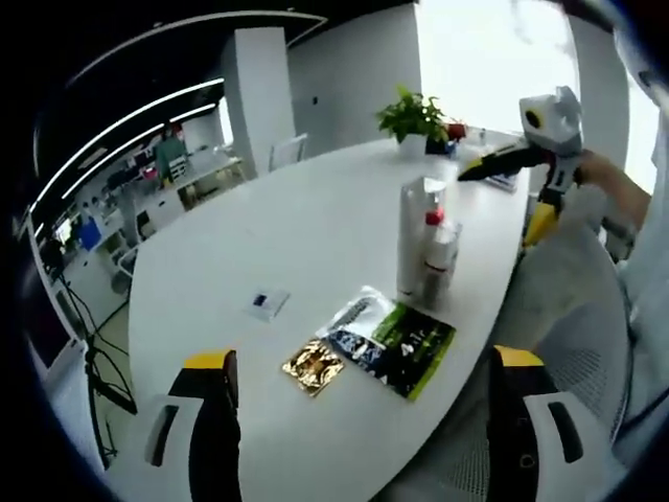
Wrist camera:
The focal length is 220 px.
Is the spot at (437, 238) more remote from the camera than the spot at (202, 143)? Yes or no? no
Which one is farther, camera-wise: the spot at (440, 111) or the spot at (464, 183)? the spot at (440, 111)
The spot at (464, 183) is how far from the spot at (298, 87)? 308 cm
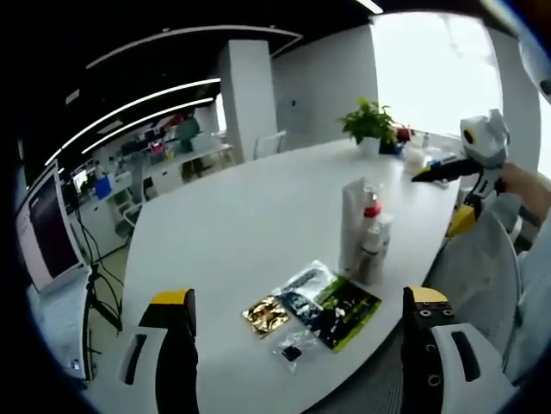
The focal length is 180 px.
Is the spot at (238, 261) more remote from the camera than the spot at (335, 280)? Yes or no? yes
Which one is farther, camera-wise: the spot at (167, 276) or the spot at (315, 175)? the spot at (315, 175)
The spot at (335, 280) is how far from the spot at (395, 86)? 246 cm
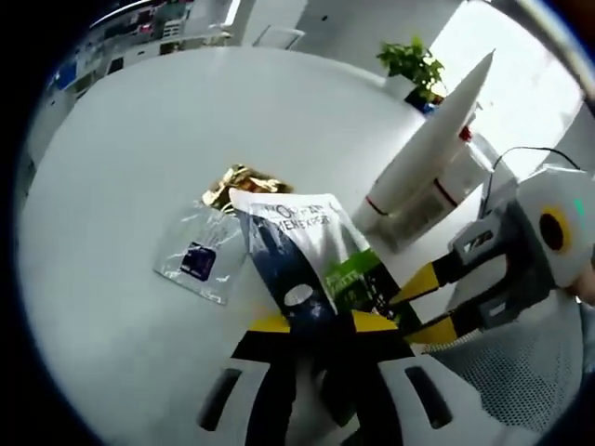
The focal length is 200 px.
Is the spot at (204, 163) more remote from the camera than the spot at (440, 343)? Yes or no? yes
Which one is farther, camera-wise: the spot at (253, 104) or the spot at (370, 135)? the spot at (370, 135)
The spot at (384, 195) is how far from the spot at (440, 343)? 12 cm
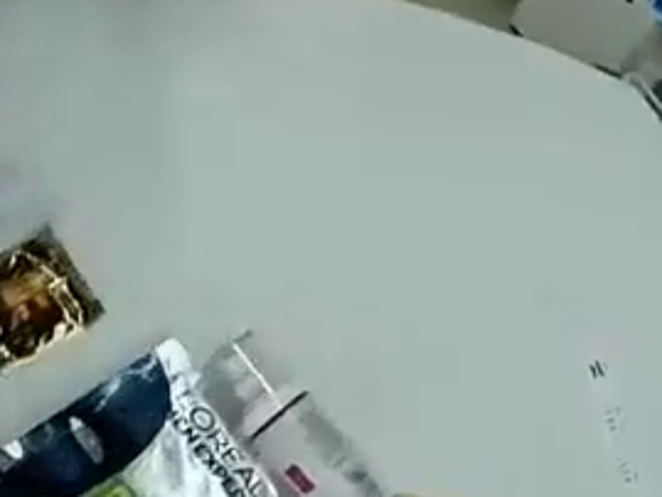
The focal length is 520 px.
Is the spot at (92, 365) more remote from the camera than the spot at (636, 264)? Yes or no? no
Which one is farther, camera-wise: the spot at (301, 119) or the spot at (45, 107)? the spot at (301, 119)
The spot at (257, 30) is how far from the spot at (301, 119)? 12 cm
